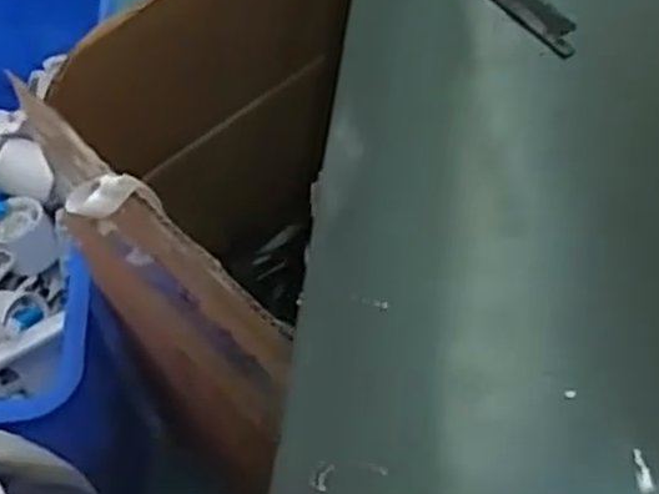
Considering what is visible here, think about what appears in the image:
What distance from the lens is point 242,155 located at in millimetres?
767

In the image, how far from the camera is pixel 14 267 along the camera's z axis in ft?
2.840

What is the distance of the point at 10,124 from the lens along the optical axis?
87.2 centimetres

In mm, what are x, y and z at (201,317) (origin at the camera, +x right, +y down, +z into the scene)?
(-75, 41, 522)

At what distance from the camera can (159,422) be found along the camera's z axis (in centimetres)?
91.7

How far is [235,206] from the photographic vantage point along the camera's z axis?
2.617 ft

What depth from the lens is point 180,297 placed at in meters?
0.524

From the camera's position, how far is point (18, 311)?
2.705ft

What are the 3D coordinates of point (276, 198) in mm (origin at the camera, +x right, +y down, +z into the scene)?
(-49, -46, 815)

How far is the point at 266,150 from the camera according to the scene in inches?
30.54

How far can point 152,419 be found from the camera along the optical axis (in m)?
0.917

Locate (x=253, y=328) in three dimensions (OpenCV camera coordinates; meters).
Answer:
(-0.038, 0.041, 0.447)
